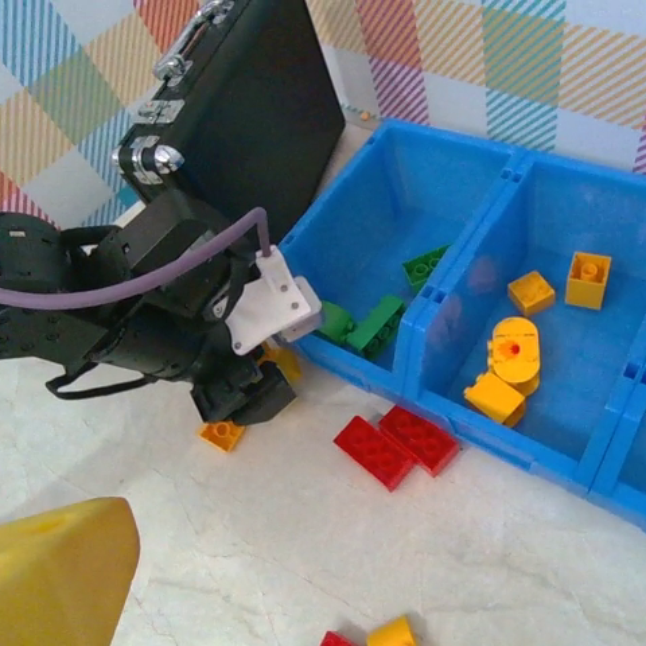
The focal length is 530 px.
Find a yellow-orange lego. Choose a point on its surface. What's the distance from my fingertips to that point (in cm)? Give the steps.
Where the fingertips would meet: at (396, 524), depth ≈ 9.3 cm
Yellow-orange lego: at (516, 343), depth ≈ 45.2 cm
Forward = object depth − fingertip depth = 45.2 − 9.3 = 35.9 cm
Right of the fingertips ≈ 10.8 cm
Down from the fingertips ≈ -1.9 cm
Straight-line distance = √(forward² + right² + down²) = √(35.9² + 10.8² + (-1.9)²) = 37.5 cm
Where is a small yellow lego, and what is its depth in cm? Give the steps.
Location: (491, 396)
Edges: (475, 384), (521, 417)
Span in pixels = √((521 − 475)² + (417 − 384)²) = 57 px
Real span ≈ 4.5 cm
Distance = focal length × real span / span in pixels = 530 × 4.5 / 57 = 41.8 cm
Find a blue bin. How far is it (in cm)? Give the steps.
Location: (560, 207)
Edges: (481, 445), (606, 168)
Span in pixels = √((606 − 481)² + (445 − 168)²) = 304 px
Real span ≈ 24.7 cm
Distance = focal length × real span / span in pixels = 530 × 24.7 / 304 = 43.1 cm
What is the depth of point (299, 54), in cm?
56.2
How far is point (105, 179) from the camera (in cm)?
75.4
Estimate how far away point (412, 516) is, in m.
0.428
